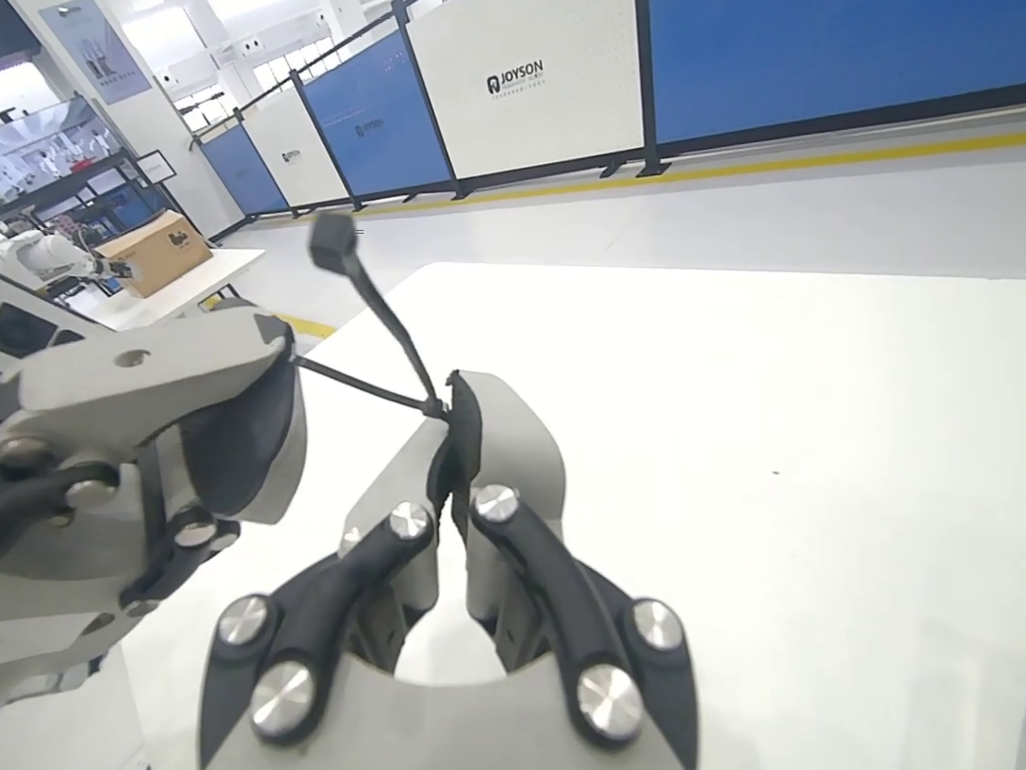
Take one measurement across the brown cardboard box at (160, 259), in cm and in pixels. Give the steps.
Real span ~ 20.5 cm
Endpoints: (139, 227), (173, 280)
Apparent span = sqrt((173 - 139)**2 + (280 - 227)**2) = 63 px
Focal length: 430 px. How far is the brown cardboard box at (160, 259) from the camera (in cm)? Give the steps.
Distance = focal length * real span / apparent span = 430 * 20.5 / 63 = 139.9 cm
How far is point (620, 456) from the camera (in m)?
0.307
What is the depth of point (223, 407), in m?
0.095
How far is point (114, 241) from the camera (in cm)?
150.4
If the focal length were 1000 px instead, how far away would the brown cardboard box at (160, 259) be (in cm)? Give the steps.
Distance = focal length * real span / apparent span = 1000 * 20.5 / 63 = 325.4 cm
